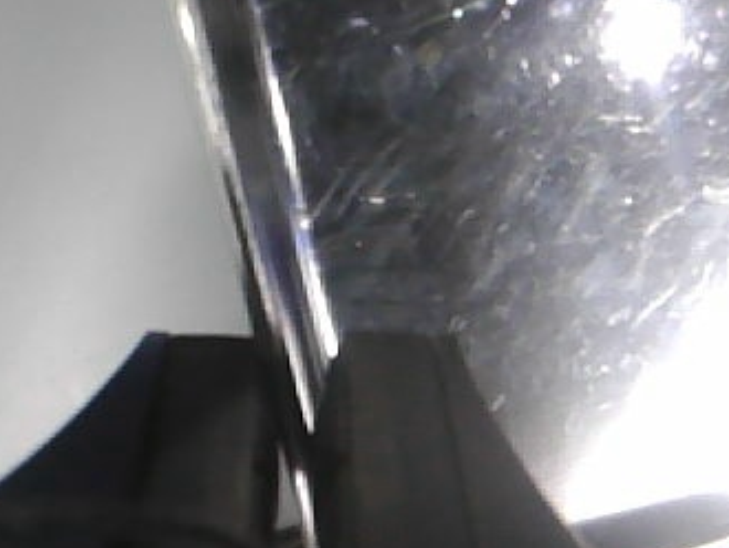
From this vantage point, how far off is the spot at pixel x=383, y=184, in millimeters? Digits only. 153
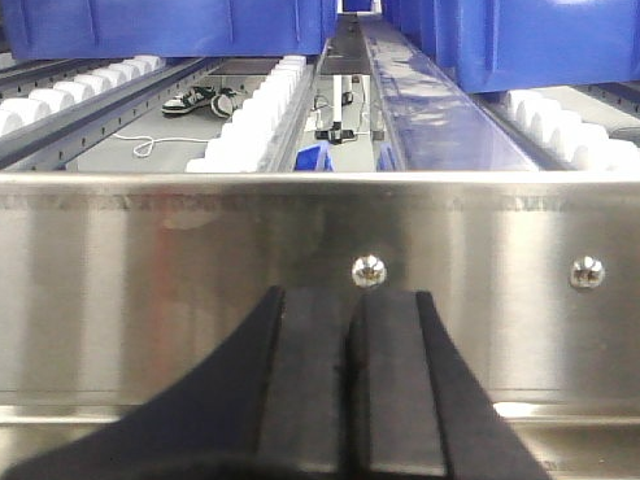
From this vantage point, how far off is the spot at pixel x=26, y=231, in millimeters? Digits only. 184
